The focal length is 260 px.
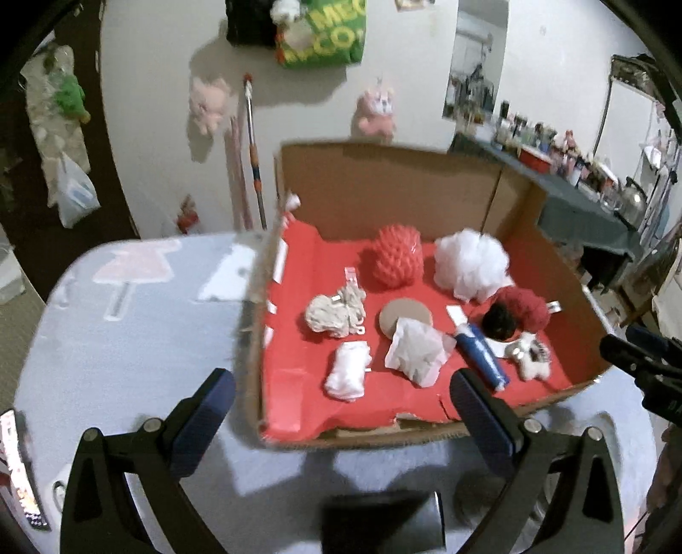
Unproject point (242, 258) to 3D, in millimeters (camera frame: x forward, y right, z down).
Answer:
(316, -127, -48)

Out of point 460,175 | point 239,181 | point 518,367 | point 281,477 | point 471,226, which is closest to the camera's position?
point 281,477

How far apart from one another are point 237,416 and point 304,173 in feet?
0.847

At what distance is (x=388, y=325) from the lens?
0.246 metres

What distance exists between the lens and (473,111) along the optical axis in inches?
36.89

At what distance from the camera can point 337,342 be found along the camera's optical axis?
240mm

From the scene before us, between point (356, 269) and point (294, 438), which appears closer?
point (294, 438)

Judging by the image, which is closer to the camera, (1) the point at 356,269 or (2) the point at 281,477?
(2) the point at 281,477

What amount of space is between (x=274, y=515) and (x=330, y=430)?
0.083 metres

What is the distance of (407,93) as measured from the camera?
2.956 ft

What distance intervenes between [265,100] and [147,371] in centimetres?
116.9

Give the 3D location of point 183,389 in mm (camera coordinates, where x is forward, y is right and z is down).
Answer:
(195, -143, 85)

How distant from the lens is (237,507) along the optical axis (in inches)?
5.32

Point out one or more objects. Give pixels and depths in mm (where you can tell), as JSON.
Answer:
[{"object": "white mesh pouf", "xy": [471, 262]}, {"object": "shallow cardboard box", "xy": [383, 179], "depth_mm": 287}, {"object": "red yarn ball", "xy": [526, 307], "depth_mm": 252}, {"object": "black pompom", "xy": [500, 322], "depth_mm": 237}, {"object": "crumpled white pouch", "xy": [415, 352], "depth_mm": 215}, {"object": "white rolled cloth", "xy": [347, 371], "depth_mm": 200}]

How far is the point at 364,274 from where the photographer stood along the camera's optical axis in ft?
1.011

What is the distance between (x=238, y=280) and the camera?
0.289 meters

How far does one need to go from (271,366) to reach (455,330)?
174 mm

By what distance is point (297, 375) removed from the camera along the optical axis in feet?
0.658
